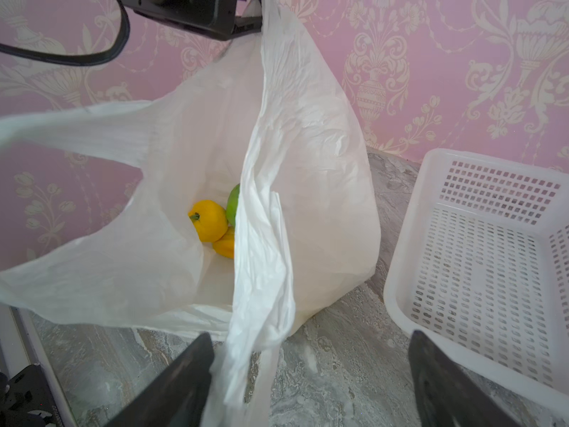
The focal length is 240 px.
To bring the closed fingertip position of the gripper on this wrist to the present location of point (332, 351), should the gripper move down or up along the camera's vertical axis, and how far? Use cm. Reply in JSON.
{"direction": "down", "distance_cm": 13.2}

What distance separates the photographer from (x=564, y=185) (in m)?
0.345

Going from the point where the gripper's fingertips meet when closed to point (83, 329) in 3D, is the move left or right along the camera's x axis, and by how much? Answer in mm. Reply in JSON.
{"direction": "left", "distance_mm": 320}

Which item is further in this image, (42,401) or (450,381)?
(42,401)

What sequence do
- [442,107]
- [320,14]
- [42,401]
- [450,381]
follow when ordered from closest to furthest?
1. [450,381]
2. [42,401]
3. [442,107]
4. [320,14]

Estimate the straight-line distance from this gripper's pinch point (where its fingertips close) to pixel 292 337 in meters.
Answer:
0.286

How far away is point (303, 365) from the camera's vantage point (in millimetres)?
330

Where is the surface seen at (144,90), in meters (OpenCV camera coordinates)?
(-0.293, -0.246, 0.539)

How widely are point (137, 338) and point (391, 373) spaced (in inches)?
14.60

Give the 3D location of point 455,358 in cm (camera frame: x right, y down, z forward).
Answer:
(16.7, 13.3, 22.0)

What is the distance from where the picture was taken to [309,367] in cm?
32.7

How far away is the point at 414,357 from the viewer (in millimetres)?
86

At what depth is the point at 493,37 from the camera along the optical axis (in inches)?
14.57

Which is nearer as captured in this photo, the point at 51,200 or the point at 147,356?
the point at 147,356

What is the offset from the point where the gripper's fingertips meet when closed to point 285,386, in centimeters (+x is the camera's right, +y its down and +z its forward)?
(-0.6, 16.2, 22.3)

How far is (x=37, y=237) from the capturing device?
517 mm

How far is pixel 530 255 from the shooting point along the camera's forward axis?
368 mm

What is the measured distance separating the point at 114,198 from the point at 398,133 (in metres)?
0.694

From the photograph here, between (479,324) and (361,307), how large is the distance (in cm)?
16.6

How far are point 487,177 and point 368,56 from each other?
0.359 meters

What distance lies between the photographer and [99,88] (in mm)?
488

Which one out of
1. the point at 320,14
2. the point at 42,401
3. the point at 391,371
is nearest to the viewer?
the point at 391,371

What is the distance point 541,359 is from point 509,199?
248 millimetres

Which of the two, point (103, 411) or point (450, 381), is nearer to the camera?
point (450, 381)

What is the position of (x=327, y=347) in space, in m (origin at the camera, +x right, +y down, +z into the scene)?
(0.063, 0.178, 0.338)

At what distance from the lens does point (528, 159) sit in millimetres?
427

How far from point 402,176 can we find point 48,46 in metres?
0.695
